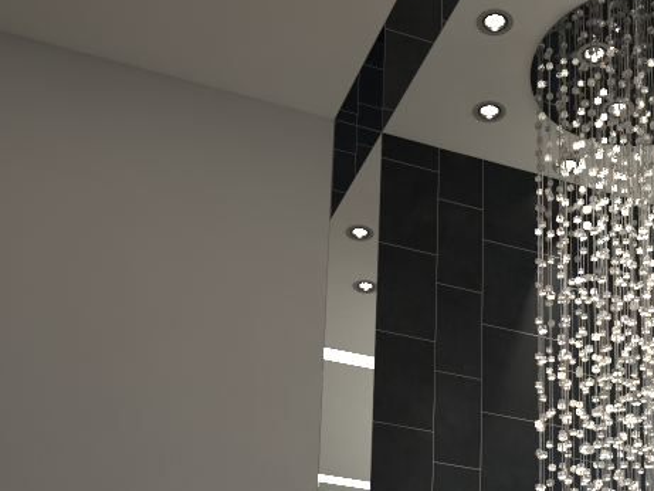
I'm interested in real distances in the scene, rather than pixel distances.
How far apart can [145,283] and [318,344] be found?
974 millimetres

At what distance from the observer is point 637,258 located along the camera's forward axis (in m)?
7.95

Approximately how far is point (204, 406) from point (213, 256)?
88cm

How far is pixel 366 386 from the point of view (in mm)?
6896

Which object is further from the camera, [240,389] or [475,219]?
[475,219]

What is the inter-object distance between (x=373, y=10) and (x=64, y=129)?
1.75 m

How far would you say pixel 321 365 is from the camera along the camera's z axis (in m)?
6.87

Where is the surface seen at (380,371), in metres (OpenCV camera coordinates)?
(0.30, 0.68, 6.98)

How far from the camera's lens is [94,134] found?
7127mm

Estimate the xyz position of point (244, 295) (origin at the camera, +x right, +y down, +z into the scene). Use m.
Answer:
(-0.45, 0.28, 6.93)

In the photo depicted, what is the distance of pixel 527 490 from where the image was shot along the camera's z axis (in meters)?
6.90

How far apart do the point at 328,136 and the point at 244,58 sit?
2.17 feet

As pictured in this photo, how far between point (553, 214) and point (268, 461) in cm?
258

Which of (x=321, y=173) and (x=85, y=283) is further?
(x=321, y=173)

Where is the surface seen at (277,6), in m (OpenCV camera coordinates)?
(-0.24, -1.17, 6.95)

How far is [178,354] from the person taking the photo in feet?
21.8

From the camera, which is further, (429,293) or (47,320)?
(429,293)

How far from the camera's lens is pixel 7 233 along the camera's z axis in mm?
6680

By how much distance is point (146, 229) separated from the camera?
6.95 meters

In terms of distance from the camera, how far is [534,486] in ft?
22.7

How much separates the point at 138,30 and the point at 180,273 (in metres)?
1.28

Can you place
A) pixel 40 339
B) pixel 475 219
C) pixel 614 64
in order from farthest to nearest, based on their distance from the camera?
1. pixel 475 219
2. pixel 614 64
3. pixel 40 339

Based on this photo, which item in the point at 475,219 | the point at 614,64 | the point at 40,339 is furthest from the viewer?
the point at 475,219
